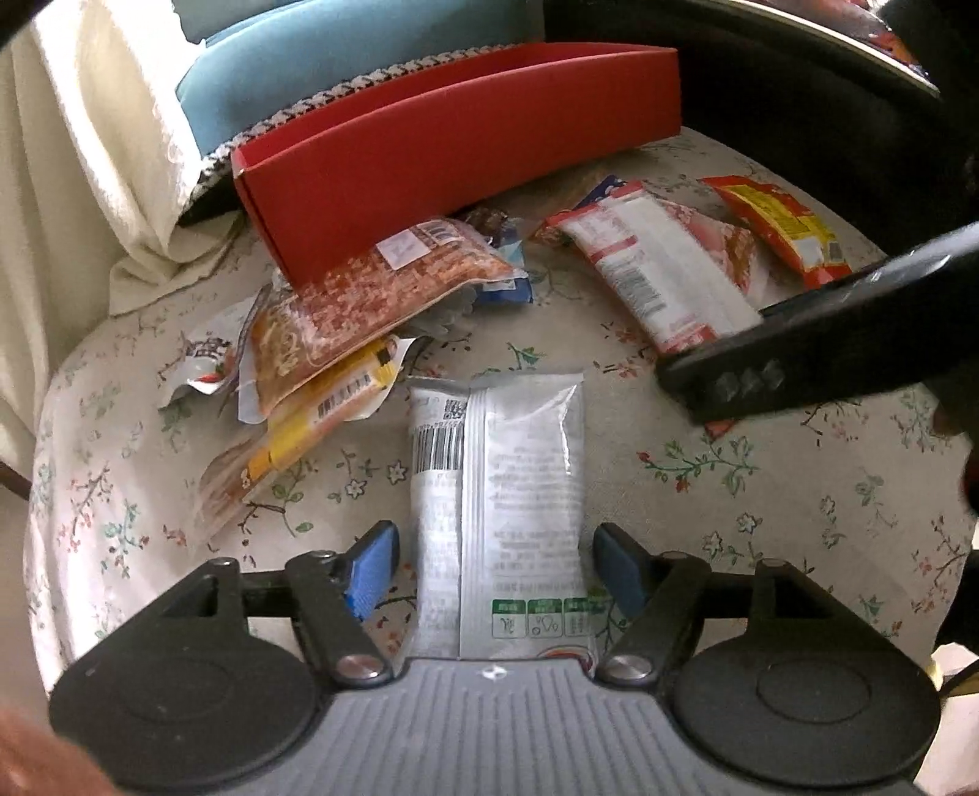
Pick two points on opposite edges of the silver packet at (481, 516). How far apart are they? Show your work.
Actual span ≈ 5.6 cm
Edge pixels: (412, 516), (584, 518)
Apparent span = √((584 − 412)² + (518 − 516)²) = 172 px
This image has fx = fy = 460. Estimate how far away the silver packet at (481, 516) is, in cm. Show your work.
Distance = focal length × actual span ÷ apparent span = 460 × 5.6 ÷ 172 = 15.0 cm
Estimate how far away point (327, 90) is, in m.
0.270
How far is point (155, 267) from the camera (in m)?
0.257
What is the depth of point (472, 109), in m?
0.181
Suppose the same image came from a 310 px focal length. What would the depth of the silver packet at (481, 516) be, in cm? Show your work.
Distance = focal length × actual span ÷ apparent span = 310 × 5.6 ÷ 172 = 10.1 cm
